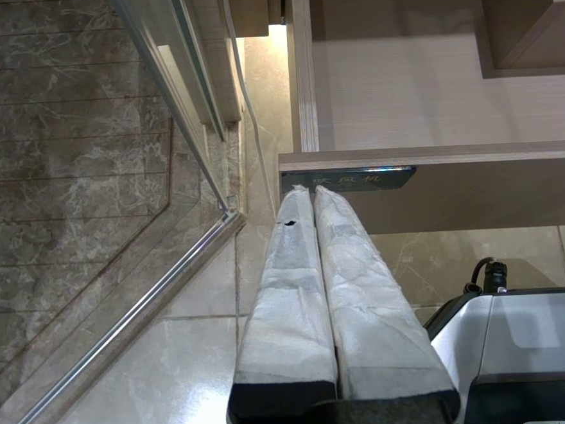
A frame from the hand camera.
[INFO] depth order the surface at [194, 221] vs the dark label near [371, 176] - farther: the surface at [194, 221]
[INFO] the surface at [58, 371] z distance from camera: 60.6 centimeters
[INFO] distance camera to the surface at [162, 215]: 68.6 centimeters
[INFO] the surface at [527, 297] depth: 46.1 centimeters
